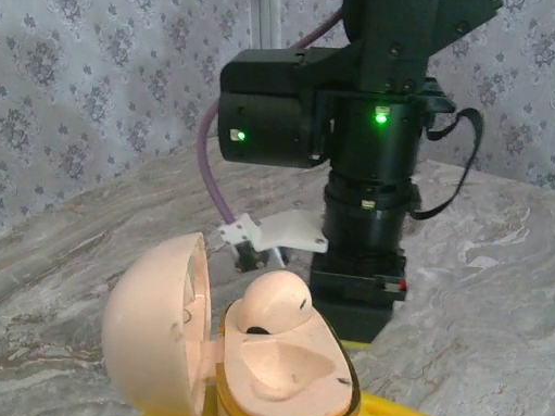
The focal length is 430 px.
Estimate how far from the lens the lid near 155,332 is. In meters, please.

0.072 m

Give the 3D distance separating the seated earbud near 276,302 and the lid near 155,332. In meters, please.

0.023 m

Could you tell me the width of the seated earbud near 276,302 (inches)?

0.5 in

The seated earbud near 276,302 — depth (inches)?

3.2 in

